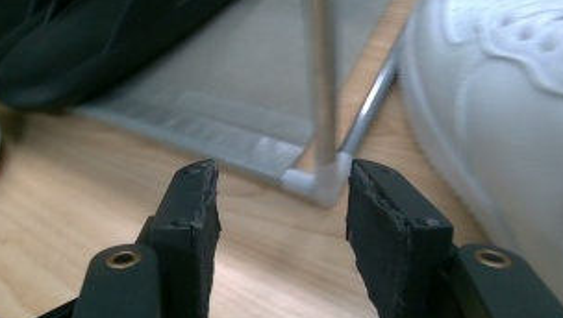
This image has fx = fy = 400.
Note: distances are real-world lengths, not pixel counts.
Between the spot at [236, 48] and the spot at [328, 48], the distance is 169 mm.
The image puts the spot at [236, 48] at a depth of 285 mm.
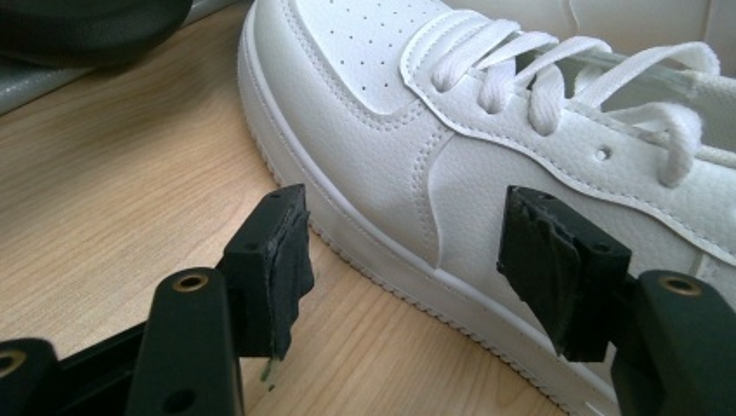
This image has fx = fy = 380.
Between the spot at [207, 158] and the spot at [407, 203], the distance is 88 mm.
The image puts the spot at [407, 203] at a depth of 122 mm.
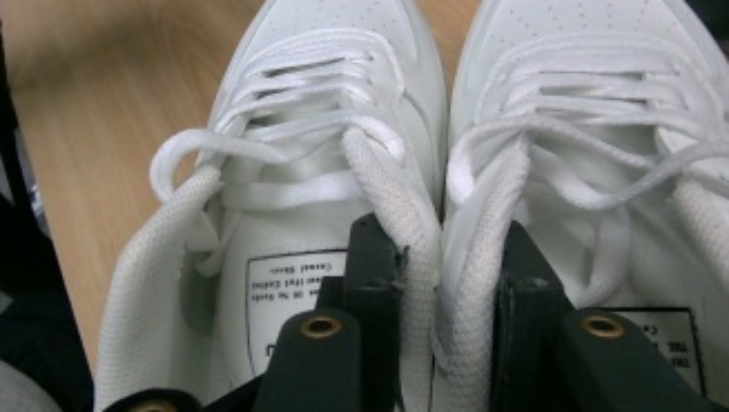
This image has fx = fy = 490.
Between the spot at [589, 292] and the spot at [212, 7], the distance is 330 mm.
The image puts the spot at [212, 7] at a depth of 358 mm.
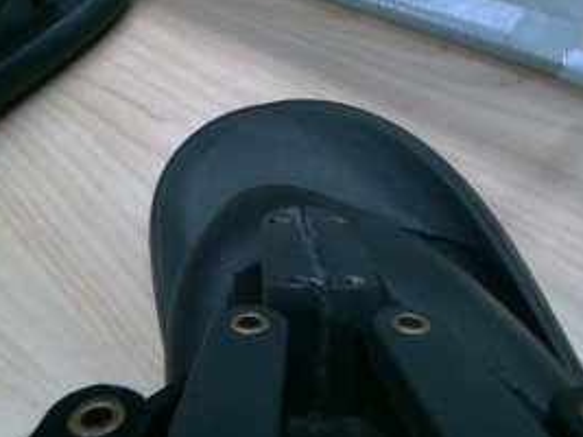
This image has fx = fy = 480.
Between the spot at [112, 335] and the spot at [167, 254], the distance is 37 mm.
The image puts the spot at [442, 230] at a depth of 156 mm.
